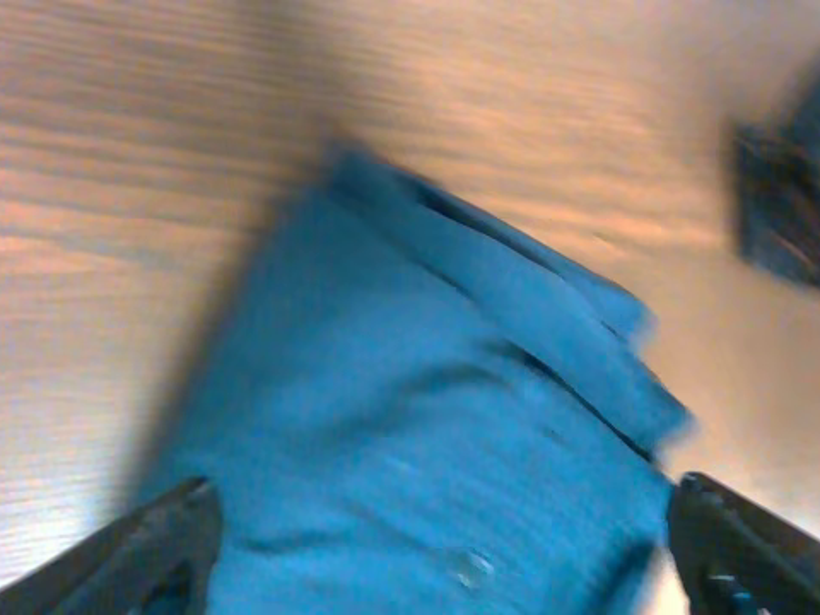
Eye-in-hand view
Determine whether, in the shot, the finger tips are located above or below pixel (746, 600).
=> The finger tips appear above pixel (746, 600) in the shot.
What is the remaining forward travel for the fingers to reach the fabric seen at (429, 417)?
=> Around 16.4 centimetres to go.
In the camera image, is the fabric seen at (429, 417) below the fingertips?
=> No.
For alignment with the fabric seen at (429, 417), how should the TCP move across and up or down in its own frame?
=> It's 0.8 centimetres left and 10.6 centimetres down in the gripper's frame.
